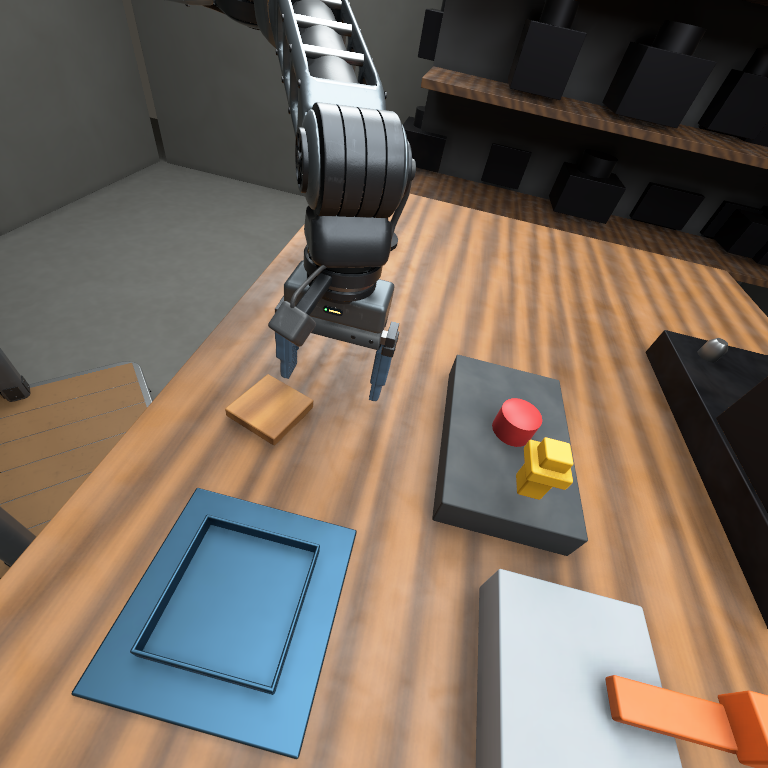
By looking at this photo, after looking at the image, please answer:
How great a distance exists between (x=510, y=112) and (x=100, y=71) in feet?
7.052

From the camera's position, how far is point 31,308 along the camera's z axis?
4.920ft

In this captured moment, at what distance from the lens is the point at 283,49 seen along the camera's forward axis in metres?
0.340

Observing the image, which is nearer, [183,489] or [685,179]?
[183,489]

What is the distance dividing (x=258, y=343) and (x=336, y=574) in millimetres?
318

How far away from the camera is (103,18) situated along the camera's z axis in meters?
2.001

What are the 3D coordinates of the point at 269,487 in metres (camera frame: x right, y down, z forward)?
(-0.114, 0.103, 0.386)

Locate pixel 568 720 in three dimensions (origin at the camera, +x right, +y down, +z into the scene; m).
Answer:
(0.122, 0.222, 0.255)

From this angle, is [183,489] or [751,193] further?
[751,193]

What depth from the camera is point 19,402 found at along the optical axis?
1.055 m

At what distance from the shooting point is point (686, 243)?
5.934ft

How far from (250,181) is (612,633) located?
2.998 m

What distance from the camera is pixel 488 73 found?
64.78 inches

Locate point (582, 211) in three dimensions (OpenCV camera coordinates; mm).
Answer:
(901, -783, 1754)

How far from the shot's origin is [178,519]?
34.8 centimetres

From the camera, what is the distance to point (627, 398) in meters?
0.569

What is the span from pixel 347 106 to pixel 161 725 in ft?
1.424

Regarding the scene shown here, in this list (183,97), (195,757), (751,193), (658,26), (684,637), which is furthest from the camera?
(183,97)

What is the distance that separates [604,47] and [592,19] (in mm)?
109

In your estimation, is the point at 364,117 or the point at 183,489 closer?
the point at 364,117

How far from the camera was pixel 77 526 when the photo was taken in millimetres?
334

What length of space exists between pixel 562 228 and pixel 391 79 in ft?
4.191

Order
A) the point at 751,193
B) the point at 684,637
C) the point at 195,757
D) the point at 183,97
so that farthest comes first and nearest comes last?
1. the point at 183,97
2. the point at 751,193
3. the point at 684,637
4. the point at 195,757
